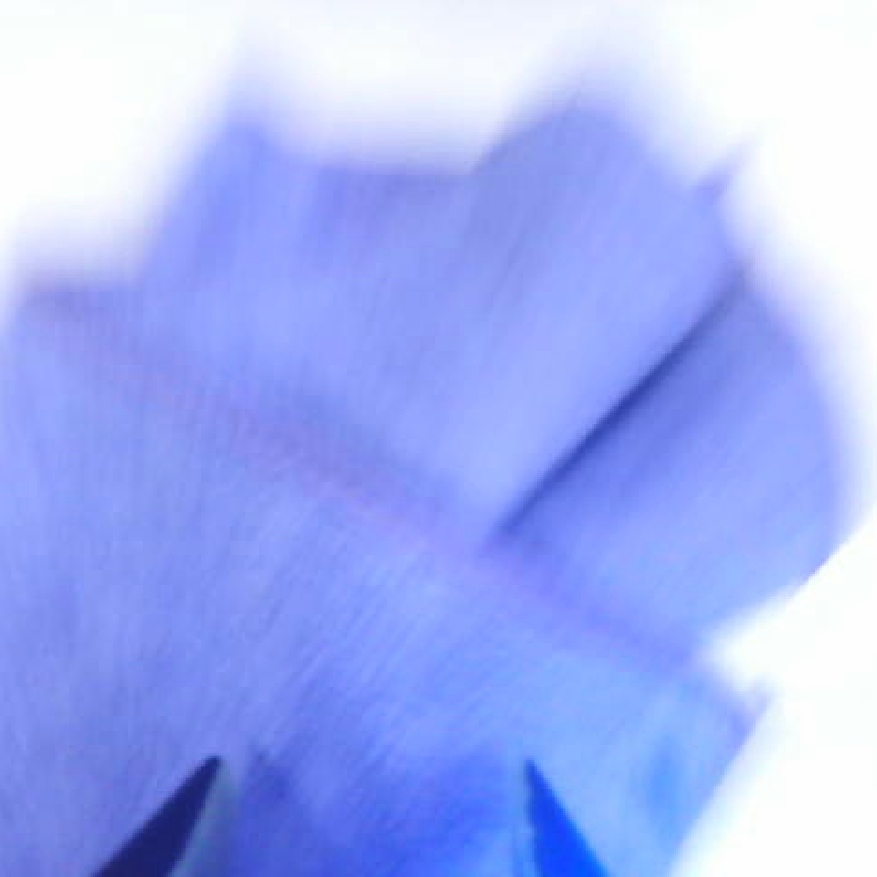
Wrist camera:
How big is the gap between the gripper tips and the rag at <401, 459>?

about 82 mm

